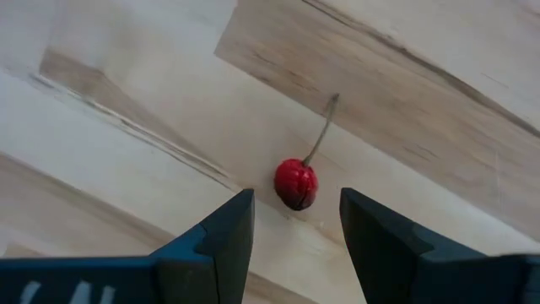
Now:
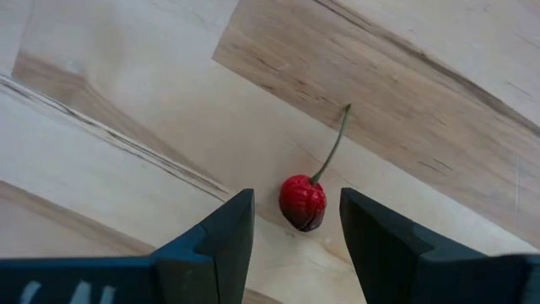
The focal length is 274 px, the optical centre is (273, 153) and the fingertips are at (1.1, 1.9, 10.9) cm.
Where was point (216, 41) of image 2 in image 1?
[218, 38]
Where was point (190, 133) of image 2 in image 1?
[194, 121]
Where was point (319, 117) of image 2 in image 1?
[310, 106]
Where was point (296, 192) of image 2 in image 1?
[289, 172]
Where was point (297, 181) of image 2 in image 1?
[290, 163]
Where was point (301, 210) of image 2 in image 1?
[294, 189]
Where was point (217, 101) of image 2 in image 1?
[218, 92]
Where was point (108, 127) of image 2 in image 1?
[122, 116]
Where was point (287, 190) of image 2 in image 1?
[281, 172]
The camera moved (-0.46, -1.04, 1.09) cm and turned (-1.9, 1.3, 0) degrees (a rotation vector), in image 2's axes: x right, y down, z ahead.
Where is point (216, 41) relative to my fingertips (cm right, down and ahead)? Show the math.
Same point in image 1: (218, 38)
Lens distortion: small
Corrected for the turn = (218, 38) rotated by (1.9, -1.3, 0) degrees = (211, 27)
Shift in y = 27 − 41 = -14 px
Pixels from centre = 27 − 153 = -126 px
Depth = (focal length × move down − pixels from centre × move ahead) / shift = (274 × (-1.04) − (-126) × 1.09) / (-14) = (-284.96 − (-137.34)) / (-14) = -147.62 / (-14) = 10.5 cm
Right of the camera = (x − centre x) × depth / focal length = (216 − 273) × 10.5 / 274 = -2.2 cm
Down from the camera = (y − centre y) × depth / focal length = (41 − 153) × 10.5 / 274 = -4.3 cm
From the fingertips = (right, down, depth) − fingertips = (-2.2, -4.3, 10.5) − (1.1, 1.9, 10.9) = (-3.3, -6.2, -0.4) cm
Between the fingers? no
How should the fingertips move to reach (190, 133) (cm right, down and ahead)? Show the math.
Same point in image 1: (194, 121)
Lens distortion: small
Corrected for the turn = (194, 121) rotated by (1.9, -1.3, 0) degrees = (187, 111)
Shift in y = 111 − 133 = -22 px
Pixels from centre = 111 − 153 = -42 px
Depth = (focal length × move down − pixels from centre × move ahead) / shift = (274 × (-1.04) − (-42) × 1.09) / (-22) = (-284.96 − (-45.78)) / (-22) = -239.18 / (-22) = 10.9 cm
Right of the camera = (x − centre x) × depth / focal length = (190 − 273) × 10.9 / 274 = -3.3 cm
Down from the camera = (y − centre y) × depth / focal length = (133 − 153) × 10.9 / 274 = -0.8 cm
From the fingertips = (right, down, depth) − fingertips = (-3.3, -0.8, 10.9) − (1.1, 1.9, 10.9) = (-4.4, -2.7, 0.0) cm
Between the fingers? no
